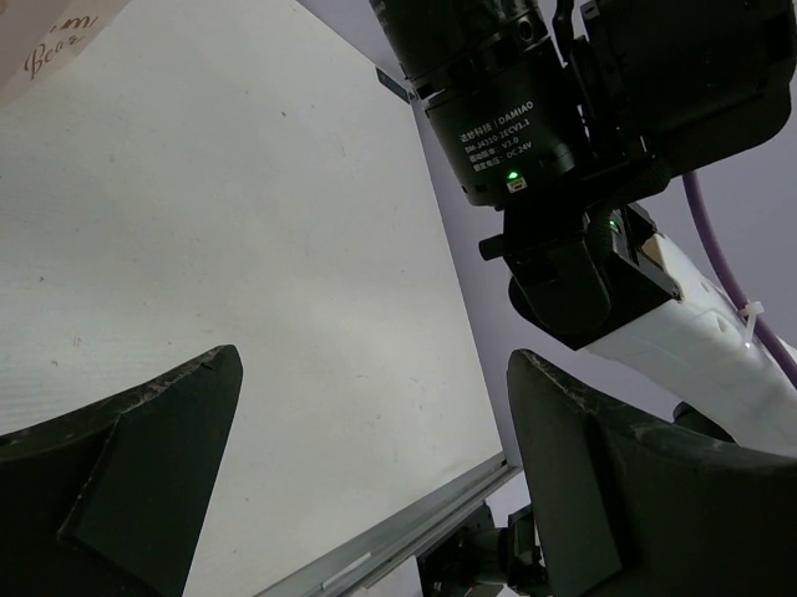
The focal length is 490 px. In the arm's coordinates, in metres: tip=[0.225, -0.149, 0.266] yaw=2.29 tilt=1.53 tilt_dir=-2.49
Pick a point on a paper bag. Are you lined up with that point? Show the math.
Paper bag: pixel (45, 34)
Going straight down, the gripper lands at: (9, 479)
Offset right in the image ≈ -0.106 m, after correcting for the viewing angle (in raw pixels, the point is right of the landing spot)
Offset up in the image ≈ 0.204 m
Image right, in the arm's axes = (cos(yaw), sin(yaw)) = (cos(2.29), sin(2.29)) = (-0.659, 0.752)
Image up, in the arm's axes = (-sin(yaw), cos(yaw)) = (-0.752, -0.659)
Move = offset right · image right + offset up · image up = -0.106 · (-0.659, 0.752) + 0.204 · (-0.752, -0.659) = (-0.084, -0.214) m
New position = tip + move = (0.225, -0.149) + (-0.084, -0.214) = (0.141, -0.363) m
Distance to move = √((-0.084)² + (-0.214)²) = 0.230 m
Lined up (within 0.02 m)? 0.230 ≥ 0.02, so no
